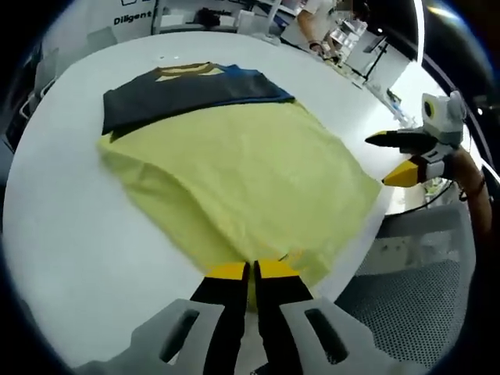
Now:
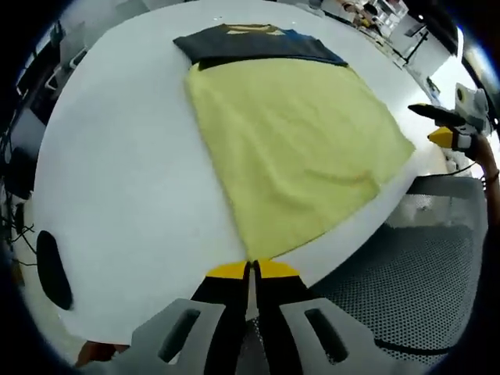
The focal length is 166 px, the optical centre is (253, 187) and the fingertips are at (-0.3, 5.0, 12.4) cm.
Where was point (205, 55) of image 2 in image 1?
[121, 119]
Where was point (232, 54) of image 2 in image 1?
[151, 113]
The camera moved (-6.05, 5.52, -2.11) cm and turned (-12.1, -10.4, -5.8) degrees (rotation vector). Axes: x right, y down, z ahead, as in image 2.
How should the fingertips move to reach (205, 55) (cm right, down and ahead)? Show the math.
Same point in image 1: (121, 119)
Lens distortion: too large to triangulate
Depth ≈ 17.4 cm
Right of the camera ≈ -7.0 cm
Down from the camera ≈ -19.2 cm
From the fingertips = (right, down, depth) - fingertips = (-7.0, -19.2, 17.4) - (-0.3, 5.0, 12.4) = (-6.7, -24.2, 5.0) cm
Would closing now pinch that exact spot? no
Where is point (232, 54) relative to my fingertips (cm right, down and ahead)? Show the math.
Same point in image 1: (151, 113)
Lens distortion: too large to triangulate
Depth ≈ 18.4 cm
Right of the camera ≈ -3.1 cm
Down from the camera ≈ -19.7 cm
From the fingertips = (right, down, depth) - fingertips = (-3.1, -19.7, 18.4) - (-0.3, 5.0, 12.4) = (-2.8, -24.7, 6.0) cm
Would closing now pinch that exact spot? no
